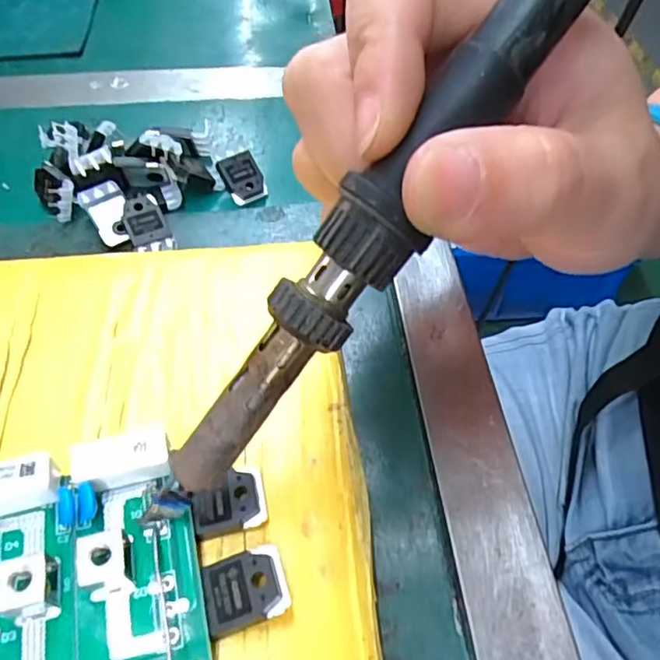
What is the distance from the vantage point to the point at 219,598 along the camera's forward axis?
0.445ft

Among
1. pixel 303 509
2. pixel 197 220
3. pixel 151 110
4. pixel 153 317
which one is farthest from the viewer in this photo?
pixel 151 110

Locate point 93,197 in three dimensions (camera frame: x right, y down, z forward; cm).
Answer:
(-9.3, -5.2, 23.4)

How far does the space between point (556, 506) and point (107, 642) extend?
0.281 meters

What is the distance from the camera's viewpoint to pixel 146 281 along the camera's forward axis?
0.203 metres

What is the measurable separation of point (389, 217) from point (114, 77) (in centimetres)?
23.3

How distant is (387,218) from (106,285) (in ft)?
0.399

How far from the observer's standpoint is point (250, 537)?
0.150m

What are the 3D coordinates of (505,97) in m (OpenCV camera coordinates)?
(0.035, -0.047, 0.120)

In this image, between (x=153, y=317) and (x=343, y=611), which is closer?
(x=343, y=611)

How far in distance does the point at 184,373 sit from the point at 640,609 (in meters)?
0.245

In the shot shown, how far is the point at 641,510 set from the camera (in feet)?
0.952

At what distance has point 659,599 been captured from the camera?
10.74 inches

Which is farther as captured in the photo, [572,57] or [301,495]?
[301,495]

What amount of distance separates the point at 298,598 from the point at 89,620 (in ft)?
0.152

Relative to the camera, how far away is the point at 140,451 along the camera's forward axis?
0.473 feet

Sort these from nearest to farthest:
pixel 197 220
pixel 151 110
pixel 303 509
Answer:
1. pixel 303 509
2. pixel 197 220
3. pixel 151 110

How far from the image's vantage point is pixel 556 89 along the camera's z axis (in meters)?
0.132

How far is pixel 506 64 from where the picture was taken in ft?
0.380

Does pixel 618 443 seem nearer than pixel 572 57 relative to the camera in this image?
No

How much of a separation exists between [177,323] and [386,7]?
112mm

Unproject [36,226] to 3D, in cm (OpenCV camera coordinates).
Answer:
(-11.7, -4.1, 23.8)

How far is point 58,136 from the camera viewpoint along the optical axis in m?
0.253
